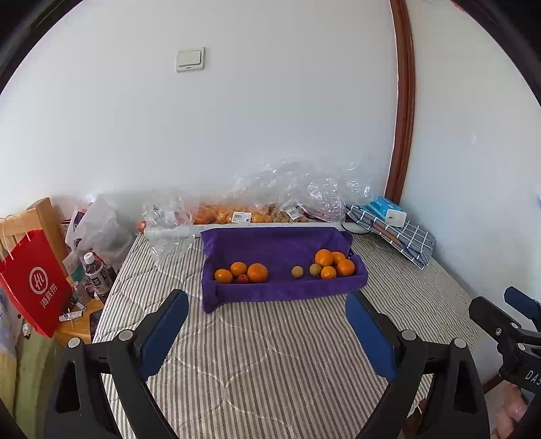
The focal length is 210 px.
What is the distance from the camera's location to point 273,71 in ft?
1.63

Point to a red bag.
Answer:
[34,284]

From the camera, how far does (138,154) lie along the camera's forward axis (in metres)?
0.54

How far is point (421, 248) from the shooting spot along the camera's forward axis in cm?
50.4

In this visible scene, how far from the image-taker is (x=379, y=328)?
73 millimetres

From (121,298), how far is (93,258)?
6.40 inches

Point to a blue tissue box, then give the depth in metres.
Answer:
(385, 208), 0.591 metres

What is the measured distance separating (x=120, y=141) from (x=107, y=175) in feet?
0.41

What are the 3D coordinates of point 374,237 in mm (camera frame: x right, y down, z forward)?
(346, 11, 602)

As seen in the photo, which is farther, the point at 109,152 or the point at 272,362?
the point at 109,152

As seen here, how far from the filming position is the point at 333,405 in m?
0.20

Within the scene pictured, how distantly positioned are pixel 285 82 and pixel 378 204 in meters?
0.51

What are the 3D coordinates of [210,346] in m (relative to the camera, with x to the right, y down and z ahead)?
(-0.089, 0.178, 0.286)

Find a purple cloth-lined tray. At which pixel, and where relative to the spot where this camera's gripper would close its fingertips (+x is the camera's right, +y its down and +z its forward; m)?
[281,240], offset (0.038, -0.017, 0.413)

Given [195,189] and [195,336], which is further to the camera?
[195,189]

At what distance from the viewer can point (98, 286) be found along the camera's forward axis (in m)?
0.40

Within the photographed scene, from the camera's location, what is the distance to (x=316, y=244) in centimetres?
52.9

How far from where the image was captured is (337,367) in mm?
259

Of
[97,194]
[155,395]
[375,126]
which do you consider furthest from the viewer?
[375,126]

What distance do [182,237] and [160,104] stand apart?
0.42m

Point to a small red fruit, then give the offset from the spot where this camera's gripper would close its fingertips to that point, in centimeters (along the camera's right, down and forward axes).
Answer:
(242, 279), offset (-4.8, 5.3, 26.6)
